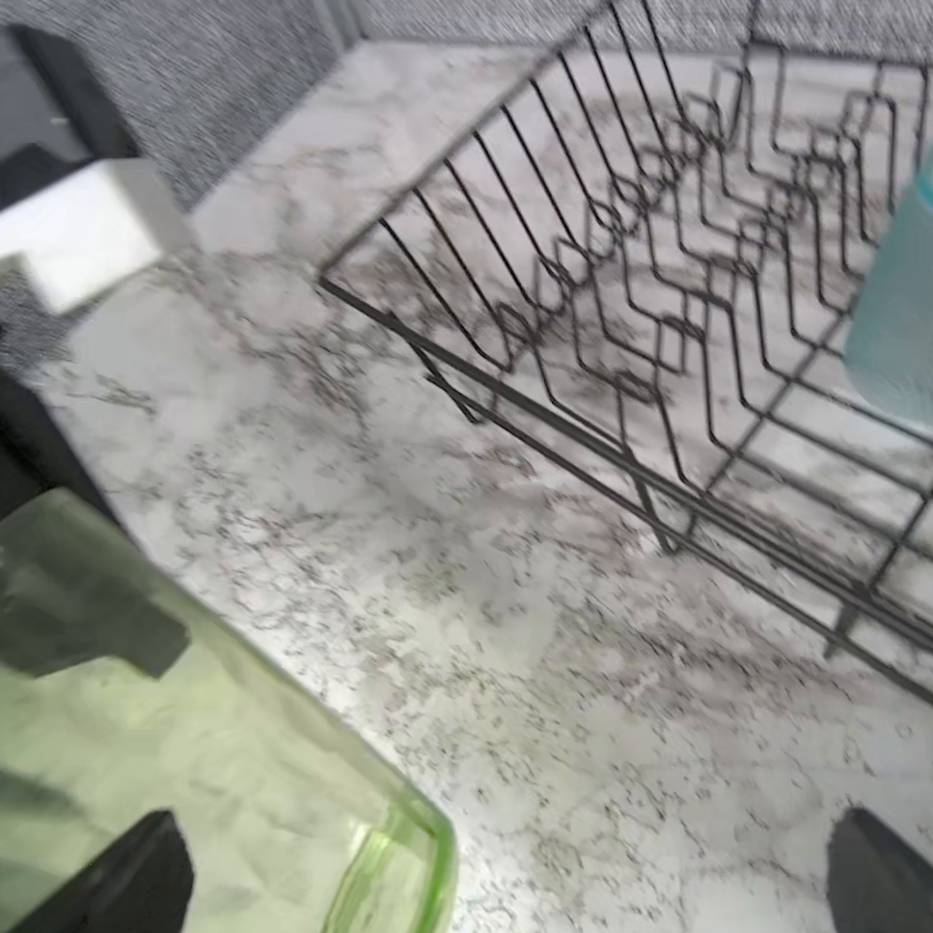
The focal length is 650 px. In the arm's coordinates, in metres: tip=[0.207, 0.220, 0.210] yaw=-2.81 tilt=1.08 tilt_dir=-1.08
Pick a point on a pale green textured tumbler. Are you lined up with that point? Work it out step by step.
Pale green textured tumbler: at (56, 700)
Where the gripper would land if lowered straight down: (635, 912)
Offset right in the picture ≈ -0.089 m
Offset up in the picture ≈ 0.027 m
Picture right, in the arm's axes = (cos(yaw), sin(yaw)) = (cos(-2.81), sin(-2.81)) = (-0.946, -0.326)
Picture up, in the arm's axes = (-sin(yaw), cos(yaw)) = (0.326, -0.946)
Move = offset right × picture right + offset up × picture up = -0.089 × (-0.946, -0.326) + 0.027 × (0.326, -0.946) = (0.093, 0.003) m
Goal = tip + move = (0.207, 0.220) + (0.093, 0.003) = (0.300, 0.223) m
Distance to move = √(0.093² + 0.003²) = 0.093 m
Lined up (within 0.02 m)? 0.093 ≥ 0.02, so no
